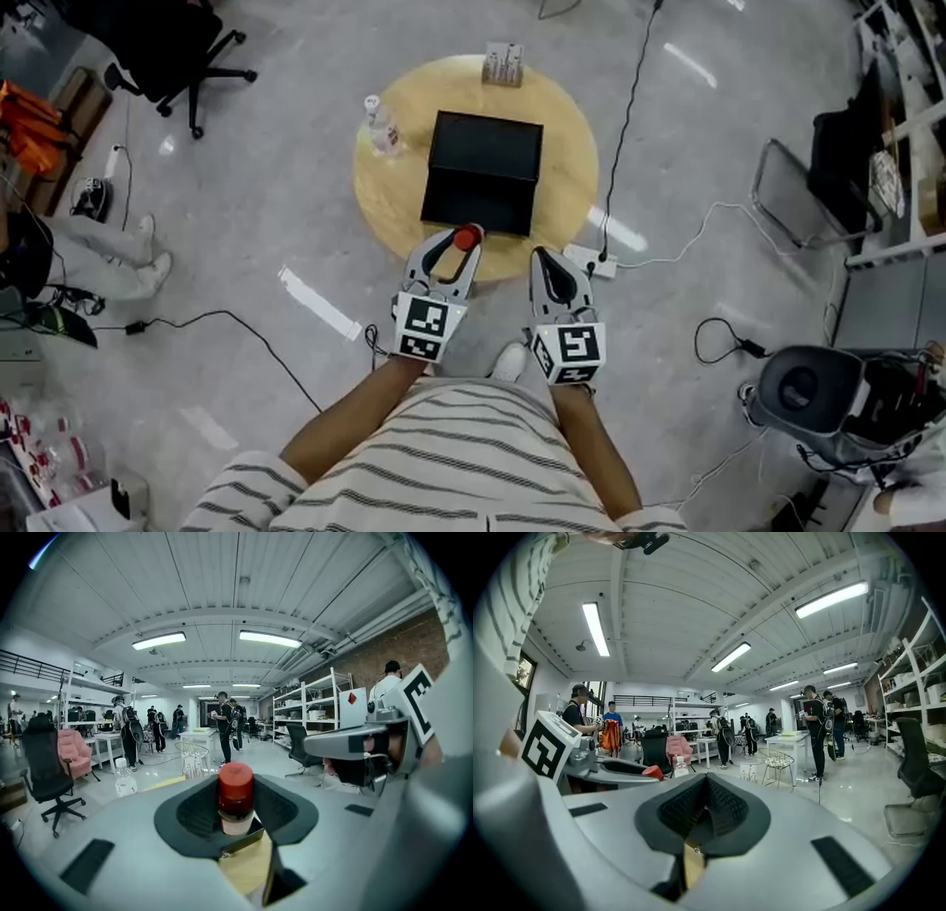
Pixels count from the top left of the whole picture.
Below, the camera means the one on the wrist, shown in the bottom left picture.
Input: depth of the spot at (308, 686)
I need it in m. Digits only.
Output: 2.4
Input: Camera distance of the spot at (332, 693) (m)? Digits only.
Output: 2.1
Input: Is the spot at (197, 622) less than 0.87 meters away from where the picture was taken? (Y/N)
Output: N
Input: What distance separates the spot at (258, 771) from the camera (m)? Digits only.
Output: 2.1
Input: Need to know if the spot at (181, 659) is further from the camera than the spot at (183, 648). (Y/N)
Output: Y
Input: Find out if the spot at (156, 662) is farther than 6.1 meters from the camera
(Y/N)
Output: N
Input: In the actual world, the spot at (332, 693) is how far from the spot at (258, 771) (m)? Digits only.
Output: 2.5
